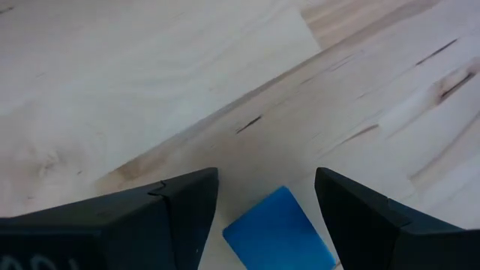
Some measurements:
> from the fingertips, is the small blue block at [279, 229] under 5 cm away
Yes
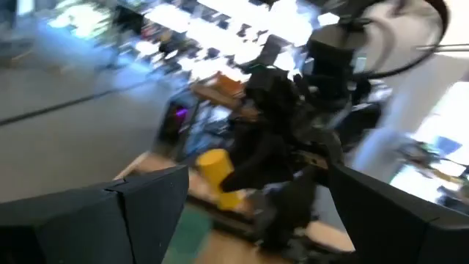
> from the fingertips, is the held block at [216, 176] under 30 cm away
Yes
